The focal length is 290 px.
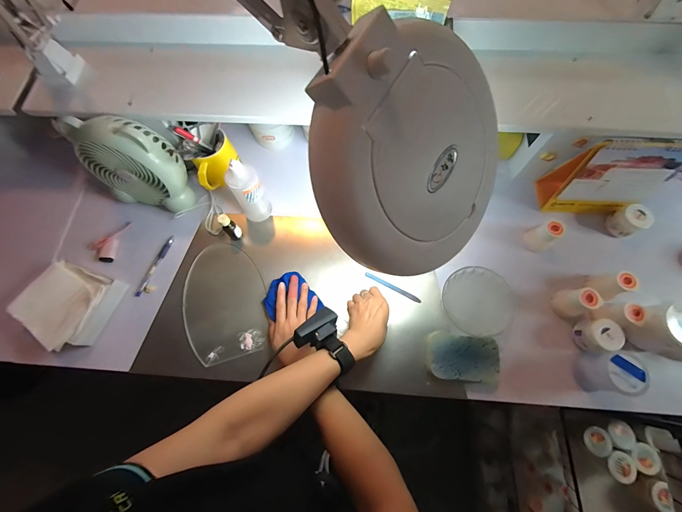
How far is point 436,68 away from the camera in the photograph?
248 mm

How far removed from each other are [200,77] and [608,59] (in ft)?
2.564

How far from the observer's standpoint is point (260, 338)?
0.539m

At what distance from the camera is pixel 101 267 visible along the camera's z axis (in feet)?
2.044

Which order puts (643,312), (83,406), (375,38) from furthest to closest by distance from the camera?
(83,406)
(643,312)
(375,38)

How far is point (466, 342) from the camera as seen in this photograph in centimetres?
49.9

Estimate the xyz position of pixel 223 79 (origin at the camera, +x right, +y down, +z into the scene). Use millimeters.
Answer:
(-264, -395, 652)

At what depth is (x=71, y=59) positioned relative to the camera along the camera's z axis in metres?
0.550

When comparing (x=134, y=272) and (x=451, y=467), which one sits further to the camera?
(x=451, y=467)

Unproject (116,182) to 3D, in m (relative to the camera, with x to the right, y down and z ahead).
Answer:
(-0.454, -0.148, 0.591)

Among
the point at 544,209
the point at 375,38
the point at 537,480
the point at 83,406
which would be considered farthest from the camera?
the point at 83,406

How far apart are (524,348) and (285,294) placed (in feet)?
1.445

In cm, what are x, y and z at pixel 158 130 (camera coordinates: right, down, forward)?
(-35.5, -24.4, 56.7)

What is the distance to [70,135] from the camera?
1.667 ft

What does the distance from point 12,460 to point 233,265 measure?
4.712 ft

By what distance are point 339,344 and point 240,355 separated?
224 millimetres

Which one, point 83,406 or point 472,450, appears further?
point 83,406

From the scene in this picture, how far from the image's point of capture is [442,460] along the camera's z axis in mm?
1184

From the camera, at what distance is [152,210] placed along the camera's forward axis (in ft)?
2.094

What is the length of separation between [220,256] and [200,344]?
17.2 cm

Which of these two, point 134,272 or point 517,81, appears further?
point 134,272

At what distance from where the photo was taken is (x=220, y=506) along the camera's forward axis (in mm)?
229

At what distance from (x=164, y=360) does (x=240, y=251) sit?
0.243 metres
